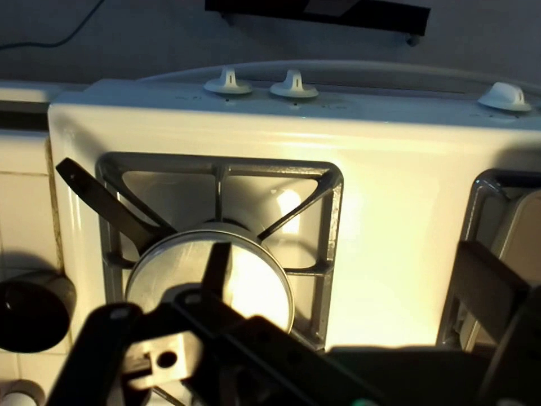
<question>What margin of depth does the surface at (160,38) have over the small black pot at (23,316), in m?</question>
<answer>My estimate is 0.834 metres.</answer>
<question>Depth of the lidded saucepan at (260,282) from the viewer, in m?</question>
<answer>Roughly 0.373 metres.</answer>
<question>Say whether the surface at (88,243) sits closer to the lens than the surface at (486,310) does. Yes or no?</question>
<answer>No</answer>
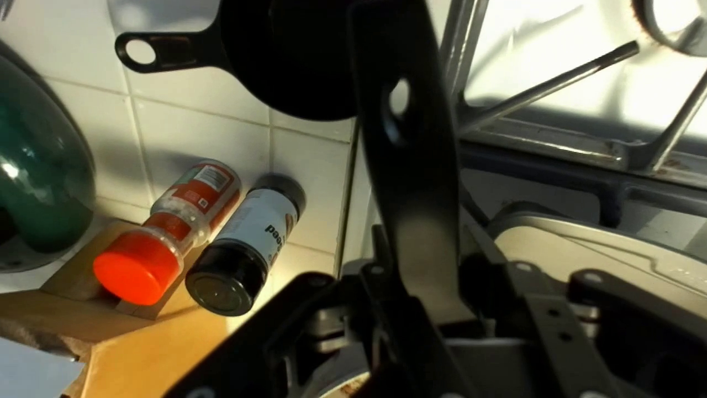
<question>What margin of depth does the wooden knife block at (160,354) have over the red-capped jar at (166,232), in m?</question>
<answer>My estimate is 0.069 metres.</answer>
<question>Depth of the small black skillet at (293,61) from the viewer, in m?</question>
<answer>Roughly 0.252 metres.</answer>
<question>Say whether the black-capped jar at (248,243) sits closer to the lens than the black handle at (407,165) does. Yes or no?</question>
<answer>No</answer>
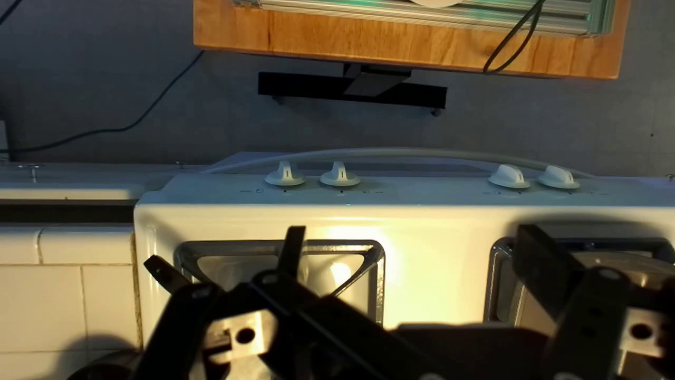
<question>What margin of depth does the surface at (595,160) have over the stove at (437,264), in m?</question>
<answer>My estimate is 1.034 metres.</answer>
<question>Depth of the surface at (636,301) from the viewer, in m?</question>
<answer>Roughly 0.110 metres.</answer>
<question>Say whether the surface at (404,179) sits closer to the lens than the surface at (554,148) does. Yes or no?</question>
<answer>Yes</answer>
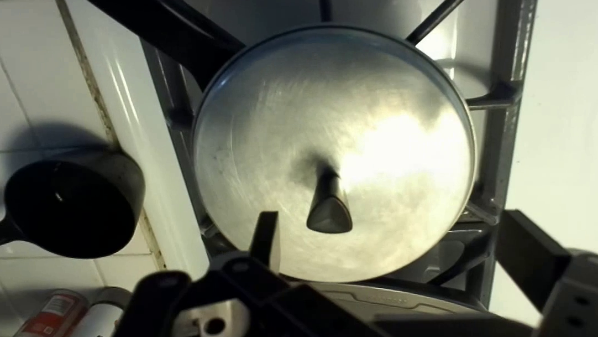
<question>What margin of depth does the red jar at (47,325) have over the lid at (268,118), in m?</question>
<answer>My estimate is 0.169 metres.</answer>
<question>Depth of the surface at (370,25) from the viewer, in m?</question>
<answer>Roughly 0.295 metres.</answer>
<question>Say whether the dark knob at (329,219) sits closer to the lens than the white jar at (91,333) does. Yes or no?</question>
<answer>Yes</answer>
